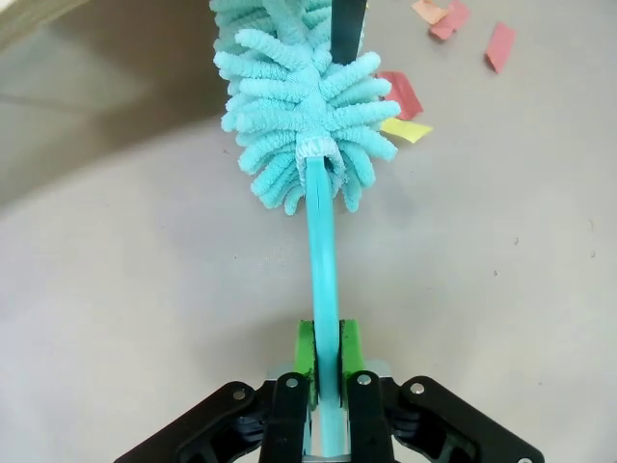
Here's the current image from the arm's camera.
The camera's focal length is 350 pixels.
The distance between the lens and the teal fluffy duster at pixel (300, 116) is 5.0 in.
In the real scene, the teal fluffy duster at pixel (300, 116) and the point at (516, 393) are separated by 8.2 in, point to point.
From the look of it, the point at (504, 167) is 7.2 in from the camera.
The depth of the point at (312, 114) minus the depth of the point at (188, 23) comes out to -3.0 in.
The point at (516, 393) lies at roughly 7.2 in from the camera.
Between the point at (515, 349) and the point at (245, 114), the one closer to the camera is the point at (245, 114).
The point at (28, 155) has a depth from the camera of 8.8 in.
